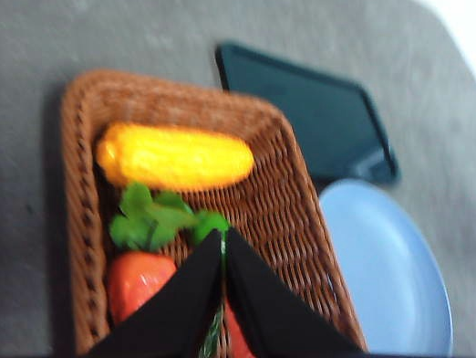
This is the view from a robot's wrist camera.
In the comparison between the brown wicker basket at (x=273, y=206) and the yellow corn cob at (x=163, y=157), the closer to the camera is the yellow corn cob.
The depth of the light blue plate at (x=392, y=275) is 45.3 cm.
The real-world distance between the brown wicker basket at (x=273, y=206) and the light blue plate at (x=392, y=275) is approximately 19.6 cm.
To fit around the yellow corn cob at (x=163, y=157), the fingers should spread 4.4 cm.
